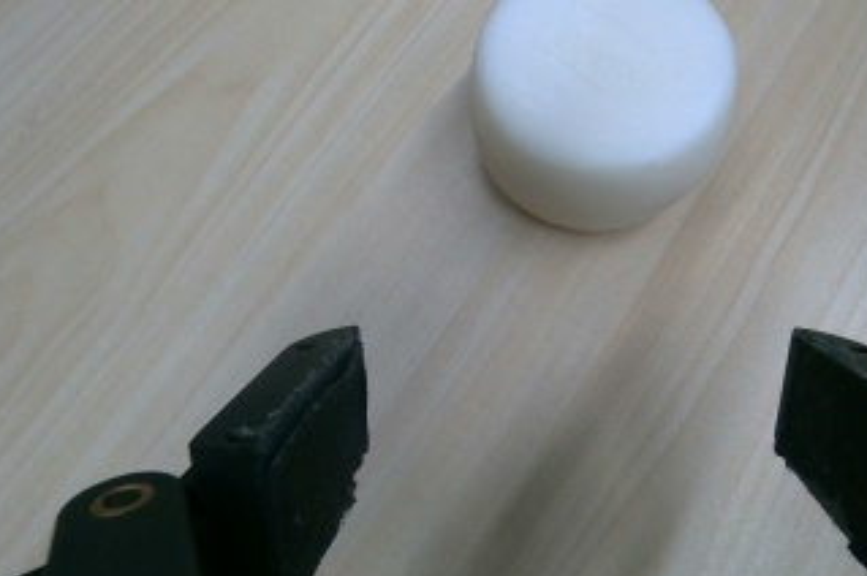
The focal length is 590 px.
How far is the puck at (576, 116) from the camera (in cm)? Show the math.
True size ≈ 6.1 cm
Edges: (471, 116), (729, 116)
Size in pixels = 729 - 471 = 258 px
Depth = focal length * true size / size in pixels = 590 * 6.1 / 258 = 13.9 cm
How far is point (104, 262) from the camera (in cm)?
16.3
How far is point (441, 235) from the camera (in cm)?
16.3
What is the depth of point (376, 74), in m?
0.177
